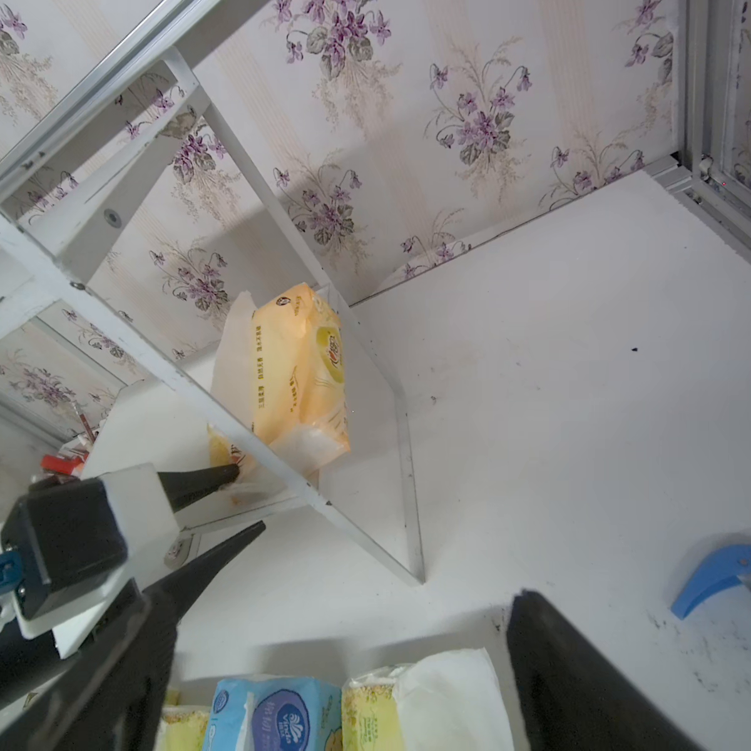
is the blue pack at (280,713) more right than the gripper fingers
no
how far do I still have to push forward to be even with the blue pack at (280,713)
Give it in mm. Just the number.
100
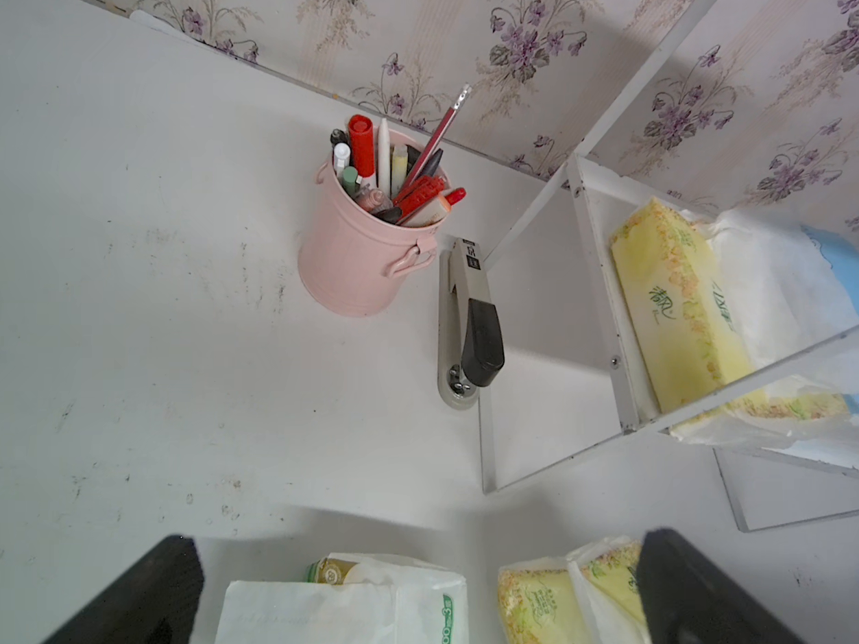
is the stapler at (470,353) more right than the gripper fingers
yes
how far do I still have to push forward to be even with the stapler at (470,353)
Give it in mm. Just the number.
239
